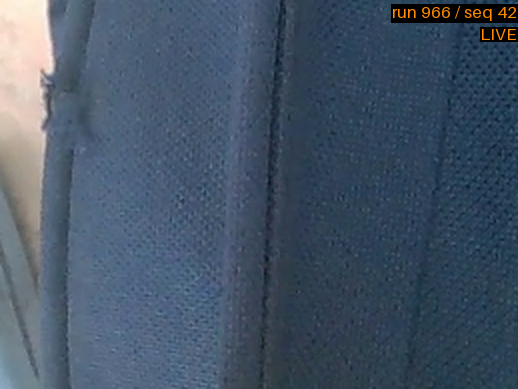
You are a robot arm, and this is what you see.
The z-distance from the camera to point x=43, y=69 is 36.2 centimeters.
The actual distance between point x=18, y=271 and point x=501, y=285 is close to 27.6 centimeters.
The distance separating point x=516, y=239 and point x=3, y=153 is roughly 30.2 centimeters.
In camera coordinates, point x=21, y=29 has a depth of 36.7 centimeters.
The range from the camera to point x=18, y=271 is 36.4 centimeters.
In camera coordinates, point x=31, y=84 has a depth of 36.8 centimeters.
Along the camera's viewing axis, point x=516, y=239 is 13.6 centimeters out.
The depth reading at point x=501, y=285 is 13.5 centimeters.
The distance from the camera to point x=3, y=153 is 38.3 centimeters.
